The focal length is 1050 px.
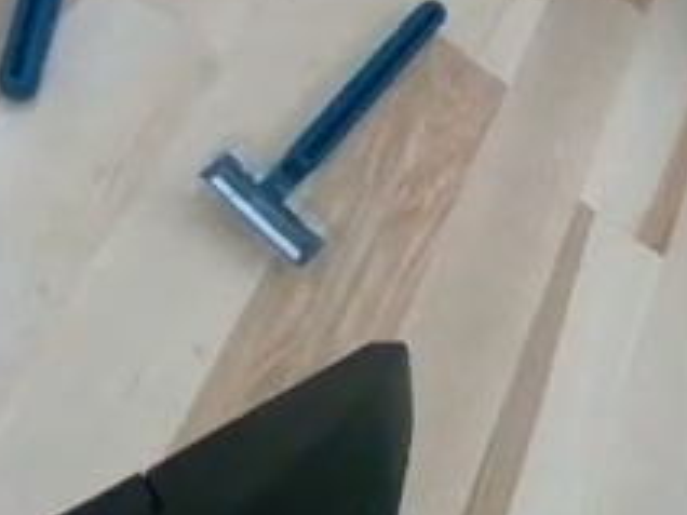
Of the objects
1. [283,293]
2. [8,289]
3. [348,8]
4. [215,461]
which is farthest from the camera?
[348,8]

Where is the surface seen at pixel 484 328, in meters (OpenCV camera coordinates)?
(0.049, 0.024, 0.363)

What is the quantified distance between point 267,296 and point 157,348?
36 millimetres

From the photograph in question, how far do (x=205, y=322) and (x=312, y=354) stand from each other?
0.034m

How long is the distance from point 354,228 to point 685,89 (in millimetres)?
173

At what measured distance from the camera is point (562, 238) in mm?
386

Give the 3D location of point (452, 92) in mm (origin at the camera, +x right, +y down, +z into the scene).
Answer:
(40, -60, 385)

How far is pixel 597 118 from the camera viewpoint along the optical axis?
1.342 ft

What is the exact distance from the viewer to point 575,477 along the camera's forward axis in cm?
36.0

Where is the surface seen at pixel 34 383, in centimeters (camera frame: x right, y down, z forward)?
(-7.8, 3.2, 30.8)

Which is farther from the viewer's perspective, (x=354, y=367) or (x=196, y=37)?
(x=196, y=37)

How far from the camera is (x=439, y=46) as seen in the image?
1.271 ft

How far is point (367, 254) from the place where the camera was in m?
0.355

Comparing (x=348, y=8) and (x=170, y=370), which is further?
(x=348, y=8)

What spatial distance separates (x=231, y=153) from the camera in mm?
330

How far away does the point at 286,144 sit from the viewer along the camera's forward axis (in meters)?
0.354

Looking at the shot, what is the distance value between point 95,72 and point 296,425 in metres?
0.268

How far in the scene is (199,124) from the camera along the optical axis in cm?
34.4

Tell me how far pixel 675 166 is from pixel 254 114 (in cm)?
17.6

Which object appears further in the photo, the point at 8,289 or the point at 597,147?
the point at 597,147

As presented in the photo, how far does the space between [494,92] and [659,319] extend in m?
0.108

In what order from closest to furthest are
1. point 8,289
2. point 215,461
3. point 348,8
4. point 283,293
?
point 215,461 → point 8,289 → point 283,293 → point 348,8

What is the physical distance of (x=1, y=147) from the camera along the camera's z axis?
0.321 meters
